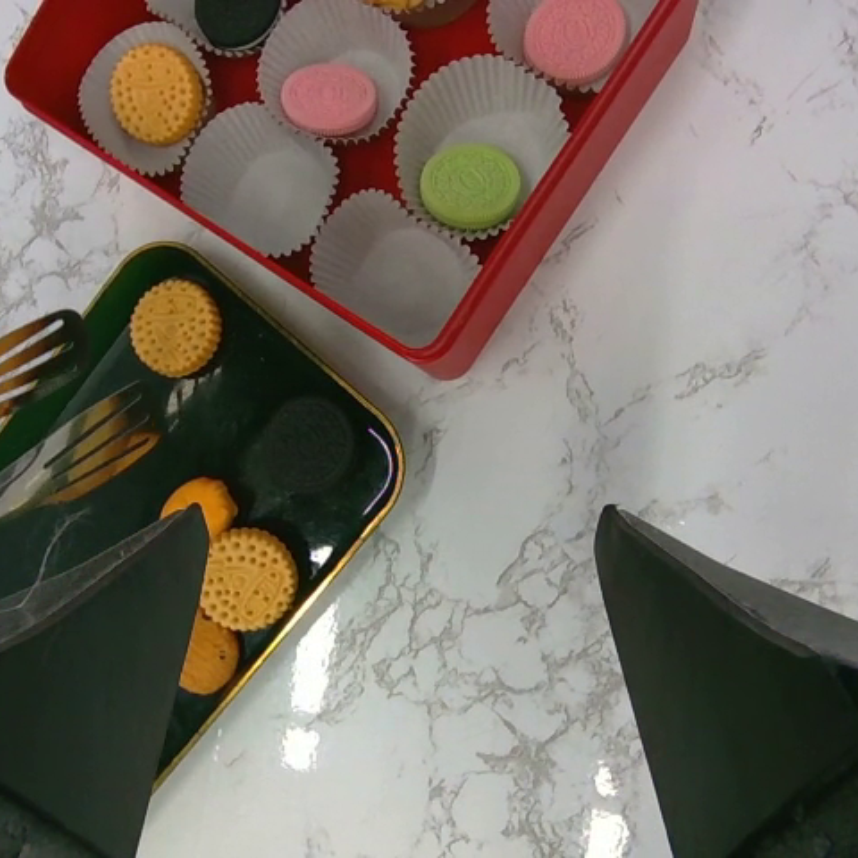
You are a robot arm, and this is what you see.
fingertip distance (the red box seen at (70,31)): 12.6 inches.
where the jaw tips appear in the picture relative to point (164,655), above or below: Above.
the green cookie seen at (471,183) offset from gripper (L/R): Right 1.3 inches.
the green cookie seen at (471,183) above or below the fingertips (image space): Above.
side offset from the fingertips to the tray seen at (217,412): Left 3.6 inches.
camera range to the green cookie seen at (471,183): 12.1 inches.
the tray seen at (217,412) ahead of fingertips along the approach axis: 6.0 inches.
